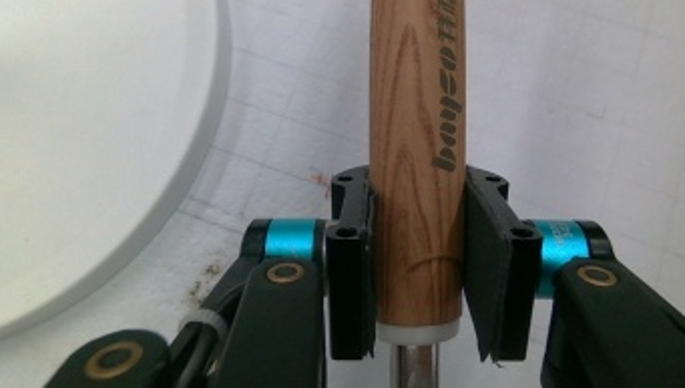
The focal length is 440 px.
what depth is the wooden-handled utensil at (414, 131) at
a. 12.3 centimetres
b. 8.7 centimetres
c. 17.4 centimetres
b
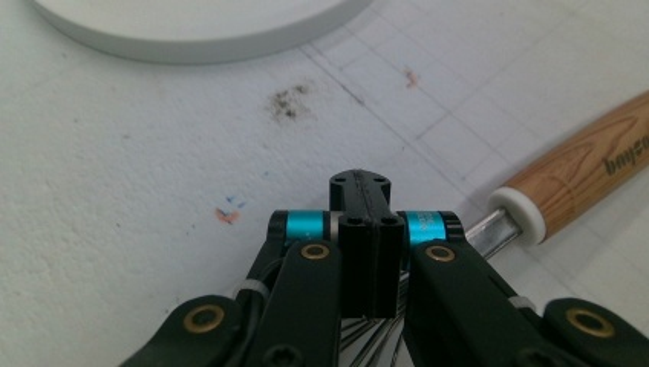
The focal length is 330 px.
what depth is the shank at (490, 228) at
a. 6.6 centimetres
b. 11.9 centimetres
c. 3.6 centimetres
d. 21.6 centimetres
b
